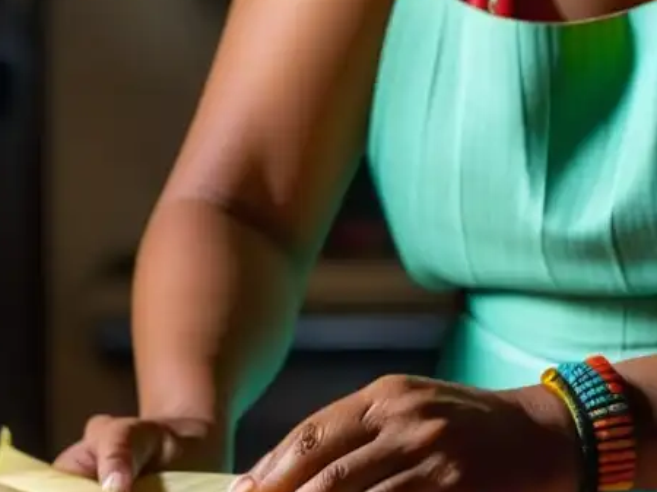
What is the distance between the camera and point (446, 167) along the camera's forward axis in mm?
1807

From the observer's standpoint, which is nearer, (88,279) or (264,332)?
(264,332)

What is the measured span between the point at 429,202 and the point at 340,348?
233 cm

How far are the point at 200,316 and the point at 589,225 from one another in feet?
1.15

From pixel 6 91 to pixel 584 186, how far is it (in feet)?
9.02

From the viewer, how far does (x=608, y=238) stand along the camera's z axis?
1.71m

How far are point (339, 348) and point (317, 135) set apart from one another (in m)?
2.26

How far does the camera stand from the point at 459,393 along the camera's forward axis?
1381 mm

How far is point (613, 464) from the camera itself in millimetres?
1401

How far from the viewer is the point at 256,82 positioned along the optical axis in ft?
6.23

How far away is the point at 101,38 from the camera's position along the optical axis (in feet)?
14.3

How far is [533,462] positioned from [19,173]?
3.08 m

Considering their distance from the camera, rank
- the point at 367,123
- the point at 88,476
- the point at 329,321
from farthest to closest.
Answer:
1. the point at 329,321
2. the point at 367,123
3. the point at 88,476

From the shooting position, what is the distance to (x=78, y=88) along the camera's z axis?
4.35m

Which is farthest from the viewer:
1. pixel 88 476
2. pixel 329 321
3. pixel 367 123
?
pixel 329 321

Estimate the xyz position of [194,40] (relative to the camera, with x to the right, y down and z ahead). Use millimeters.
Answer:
(-276, -426, 4381)

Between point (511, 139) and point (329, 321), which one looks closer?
point (511, 139)

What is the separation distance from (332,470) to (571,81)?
1.61 ft

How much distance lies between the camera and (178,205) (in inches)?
75.1

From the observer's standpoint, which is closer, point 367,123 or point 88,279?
point 367,123

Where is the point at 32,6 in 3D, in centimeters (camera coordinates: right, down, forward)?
(-60, -49, 431)

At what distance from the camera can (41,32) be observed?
4320mm

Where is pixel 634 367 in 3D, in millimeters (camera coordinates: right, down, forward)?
(206, 82, 1439)
